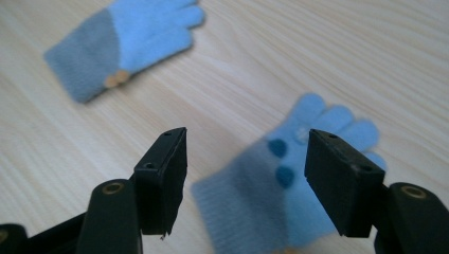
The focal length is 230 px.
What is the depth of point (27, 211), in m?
0.16
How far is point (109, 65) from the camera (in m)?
0.18
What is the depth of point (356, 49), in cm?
18.4
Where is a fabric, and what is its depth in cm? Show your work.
Pixel: (264, 214)
Edge pixels: (257, 141), (331, 232)
Span in the image = √((331 - 257)² + (232 - 141)²) = 117 px
Actual span ≈ 7.5 cm
Depth = focal length · actual span / span in the image = 230 · 7.5 / 117 = 14.7 cm
